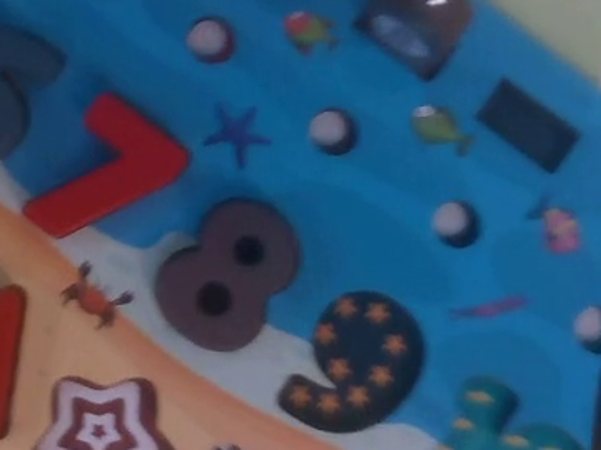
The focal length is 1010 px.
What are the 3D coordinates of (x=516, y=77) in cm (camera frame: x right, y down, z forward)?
(5.9, -4.0, 27.7)

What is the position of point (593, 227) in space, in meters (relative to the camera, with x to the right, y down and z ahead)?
(0.080, 0.001, 0.279)

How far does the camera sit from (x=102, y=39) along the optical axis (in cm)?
26.5

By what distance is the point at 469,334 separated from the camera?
0.272 meters

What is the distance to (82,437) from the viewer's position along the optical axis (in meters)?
0.260

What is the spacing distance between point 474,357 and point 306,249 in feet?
0.178

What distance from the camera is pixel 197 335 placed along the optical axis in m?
0.263

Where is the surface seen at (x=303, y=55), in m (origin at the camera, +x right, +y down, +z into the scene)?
(0.001, -0.045, 0.270)

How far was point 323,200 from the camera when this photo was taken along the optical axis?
0.885 feet

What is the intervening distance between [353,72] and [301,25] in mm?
19

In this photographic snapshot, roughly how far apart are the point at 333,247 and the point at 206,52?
0.062 m

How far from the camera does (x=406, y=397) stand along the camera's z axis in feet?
0.881

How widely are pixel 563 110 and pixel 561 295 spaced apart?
5.1cm

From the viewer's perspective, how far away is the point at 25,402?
0.259m

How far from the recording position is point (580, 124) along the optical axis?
0.918 ft

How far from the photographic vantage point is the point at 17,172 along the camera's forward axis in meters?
0.263

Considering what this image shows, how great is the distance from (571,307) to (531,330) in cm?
1.3

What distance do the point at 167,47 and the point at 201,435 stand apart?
103 millimetres
